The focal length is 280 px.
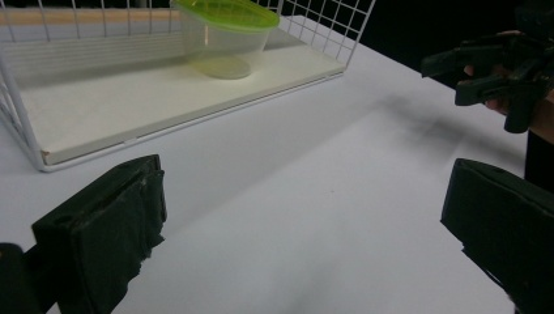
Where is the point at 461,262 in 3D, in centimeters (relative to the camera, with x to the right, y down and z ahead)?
(13.9, 7.9, 21.1)

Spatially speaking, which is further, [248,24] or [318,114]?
[318,114]

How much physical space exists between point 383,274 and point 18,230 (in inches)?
8.39

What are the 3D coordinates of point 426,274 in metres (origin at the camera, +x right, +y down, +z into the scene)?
(0.103, 0.081, 0.195)

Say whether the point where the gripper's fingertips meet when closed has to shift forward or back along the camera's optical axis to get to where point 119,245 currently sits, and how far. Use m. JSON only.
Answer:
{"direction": "back", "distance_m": 0.048}

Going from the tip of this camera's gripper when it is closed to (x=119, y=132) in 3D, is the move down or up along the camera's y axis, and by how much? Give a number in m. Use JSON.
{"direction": "up", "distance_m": 0.025}

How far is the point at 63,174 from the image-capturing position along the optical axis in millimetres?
181

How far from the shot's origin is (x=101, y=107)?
216mm

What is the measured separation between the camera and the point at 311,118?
1.040 ft

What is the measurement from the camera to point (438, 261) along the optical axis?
0.676 ft

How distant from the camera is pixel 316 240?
193 millimetres

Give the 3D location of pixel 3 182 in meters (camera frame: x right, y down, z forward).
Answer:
(-0.162, 0.015, 0.166)

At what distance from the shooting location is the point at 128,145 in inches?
8.39

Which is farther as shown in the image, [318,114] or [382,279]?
[318,114]

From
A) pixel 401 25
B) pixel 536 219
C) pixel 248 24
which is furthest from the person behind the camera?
pixel 401 25

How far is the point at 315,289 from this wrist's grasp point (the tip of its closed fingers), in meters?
0.089

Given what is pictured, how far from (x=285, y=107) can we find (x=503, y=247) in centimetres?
26.5

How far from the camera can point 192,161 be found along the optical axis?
0.219m

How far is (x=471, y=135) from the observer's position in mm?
394

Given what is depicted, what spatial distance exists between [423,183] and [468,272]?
0.302 feet

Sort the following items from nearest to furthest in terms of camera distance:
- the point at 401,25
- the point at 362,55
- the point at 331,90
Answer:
the point at 331,90 → the point at 362,55 → the point at 401,25

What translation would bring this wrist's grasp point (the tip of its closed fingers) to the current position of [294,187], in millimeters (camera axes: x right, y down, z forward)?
(4, 17, 113)

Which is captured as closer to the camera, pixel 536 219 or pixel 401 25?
pixel 536 219

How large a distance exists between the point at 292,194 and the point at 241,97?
11.9 centimetres

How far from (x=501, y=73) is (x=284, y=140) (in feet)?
0.900

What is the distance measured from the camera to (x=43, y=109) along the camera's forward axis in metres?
0.199
